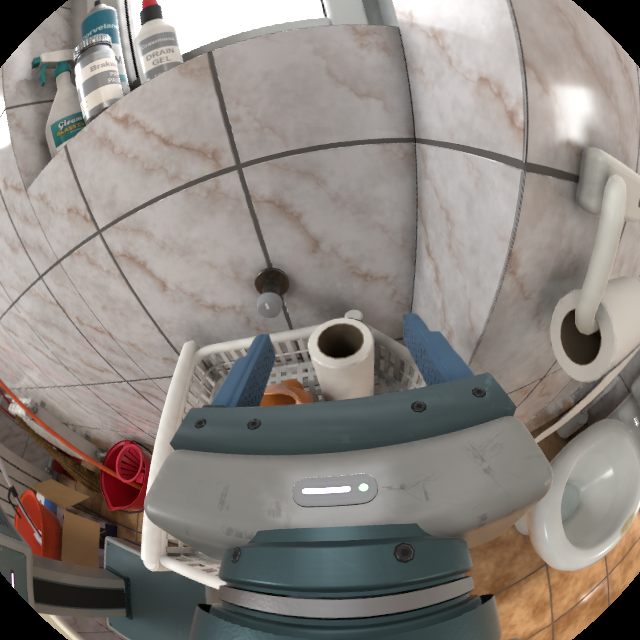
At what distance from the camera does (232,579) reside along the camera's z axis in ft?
0.08

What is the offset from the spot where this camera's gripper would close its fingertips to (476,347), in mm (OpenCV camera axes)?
(126, 13, 22)

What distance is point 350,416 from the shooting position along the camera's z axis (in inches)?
2.66

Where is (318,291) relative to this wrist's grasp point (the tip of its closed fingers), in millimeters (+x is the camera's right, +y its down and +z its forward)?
(-13, -48, 154)

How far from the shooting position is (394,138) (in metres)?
0.19

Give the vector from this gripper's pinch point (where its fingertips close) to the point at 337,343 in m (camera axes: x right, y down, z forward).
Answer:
(0.006, 0.013, 0.088)

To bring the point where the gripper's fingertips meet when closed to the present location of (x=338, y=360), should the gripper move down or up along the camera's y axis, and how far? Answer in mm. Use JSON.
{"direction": "down", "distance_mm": 22}

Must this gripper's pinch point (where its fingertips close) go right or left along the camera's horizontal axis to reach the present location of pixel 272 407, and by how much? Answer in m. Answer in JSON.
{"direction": "left", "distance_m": 0.027}

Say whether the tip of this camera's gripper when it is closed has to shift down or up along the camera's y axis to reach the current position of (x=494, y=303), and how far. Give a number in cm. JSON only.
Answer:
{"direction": "up", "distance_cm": 2.4}

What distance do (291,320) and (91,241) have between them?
1.035 ft

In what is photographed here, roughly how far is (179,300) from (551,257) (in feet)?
1.35

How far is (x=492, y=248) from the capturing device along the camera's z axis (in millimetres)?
138

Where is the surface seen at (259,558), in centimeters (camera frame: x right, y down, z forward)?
(-1.1, 4.3, 2.8)

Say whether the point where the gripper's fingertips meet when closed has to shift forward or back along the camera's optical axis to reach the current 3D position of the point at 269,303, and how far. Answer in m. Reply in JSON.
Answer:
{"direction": "forward", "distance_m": 0.090}

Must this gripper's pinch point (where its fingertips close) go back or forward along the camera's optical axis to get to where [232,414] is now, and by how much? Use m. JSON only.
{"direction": "back", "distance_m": 0.088}

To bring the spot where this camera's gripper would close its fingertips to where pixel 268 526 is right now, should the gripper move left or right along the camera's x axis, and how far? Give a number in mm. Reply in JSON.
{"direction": "left", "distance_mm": 22}

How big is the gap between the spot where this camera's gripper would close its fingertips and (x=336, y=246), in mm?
148

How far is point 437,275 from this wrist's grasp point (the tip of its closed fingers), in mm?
151

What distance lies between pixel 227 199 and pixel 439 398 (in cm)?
25.5

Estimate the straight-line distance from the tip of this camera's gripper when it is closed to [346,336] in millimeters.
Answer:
82
